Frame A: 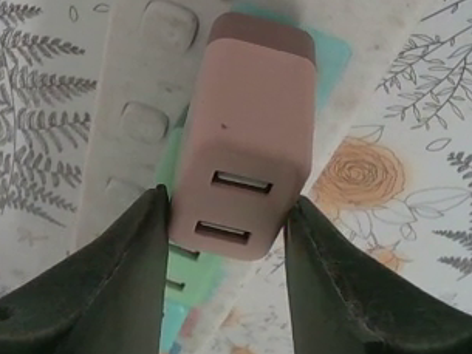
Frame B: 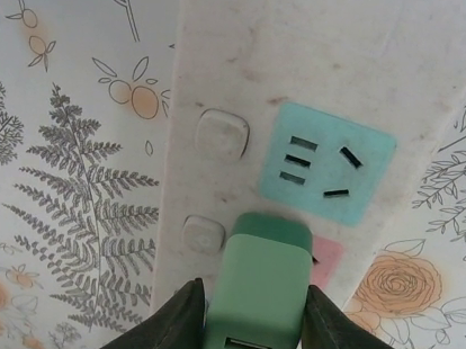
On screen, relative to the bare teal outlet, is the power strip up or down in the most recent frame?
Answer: up
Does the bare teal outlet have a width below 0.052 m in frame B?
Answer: yes
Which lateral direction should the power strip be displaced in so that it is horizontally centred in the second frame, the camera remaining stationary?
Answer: left
